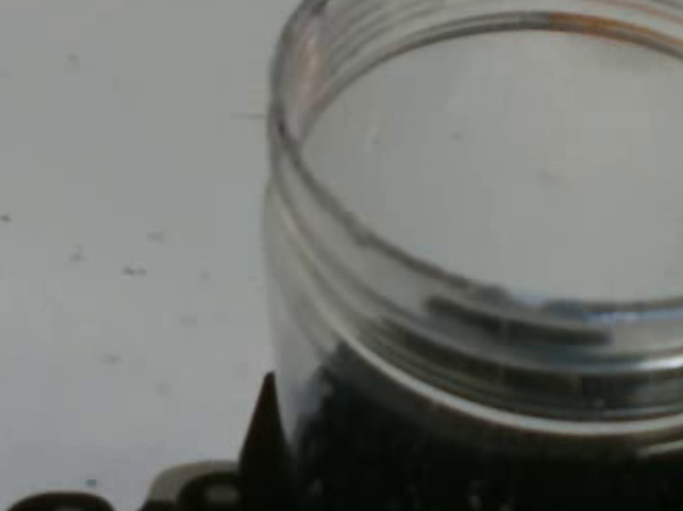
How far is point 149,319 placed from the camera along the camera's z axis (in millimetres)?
493

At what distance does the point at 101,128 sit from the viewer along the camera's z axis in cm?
58.3

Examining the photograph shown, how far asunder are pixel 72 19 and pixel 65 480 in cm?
30.2

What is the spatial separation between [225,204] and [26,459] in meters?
0.16

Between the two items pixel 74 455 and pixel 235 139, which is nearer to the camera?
pixel 74 455

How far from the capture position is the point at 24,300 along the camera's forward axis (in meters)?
0.50

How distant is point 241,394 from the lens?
46.7 centimetres

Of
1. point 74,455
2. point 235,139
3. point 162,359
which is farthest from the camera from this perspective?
point 235,139

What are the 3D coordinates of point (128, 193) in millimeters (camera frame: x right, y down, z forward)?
(-93, -27, 549)

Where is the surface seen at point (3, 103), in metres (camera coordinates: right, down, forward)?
(-0.161, -0.073, 0.594)

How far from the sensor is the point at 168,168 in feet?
1.85

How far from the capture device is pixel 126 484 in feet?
1.42

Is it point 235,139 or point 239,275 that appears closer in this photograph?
point 239,275

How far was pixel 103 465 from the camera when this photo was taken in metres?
0.44

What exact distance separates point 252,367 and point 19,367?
87 millimetres

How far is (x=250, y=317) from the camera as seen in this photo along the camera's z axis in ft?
1.63

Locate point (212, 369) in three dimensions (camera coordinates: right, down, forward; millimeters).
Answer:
(-48, 43, 474)

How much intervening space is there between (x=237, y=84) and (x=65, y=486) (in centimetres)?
25.2

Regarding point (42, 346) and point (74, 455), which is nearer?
point (74, 455)

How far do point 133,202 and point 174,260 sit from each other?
4.3 cm

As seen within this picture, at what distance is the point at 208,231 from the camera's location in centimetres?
53.4

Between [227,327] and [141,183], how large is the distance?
0.10m

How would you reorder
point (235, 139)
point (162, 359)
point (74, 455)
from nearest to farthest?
point (74, 455) < point (162, 359) < point (235, 139)
